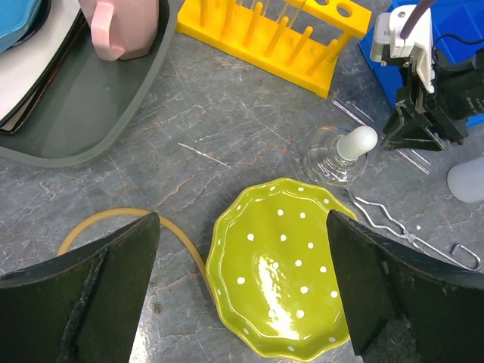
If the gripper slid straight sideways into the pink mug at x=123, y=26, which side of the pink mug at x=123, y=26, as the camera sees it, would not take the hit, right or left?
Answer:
left
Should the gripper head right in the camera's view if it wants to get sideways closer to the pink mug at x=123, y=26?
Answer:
no
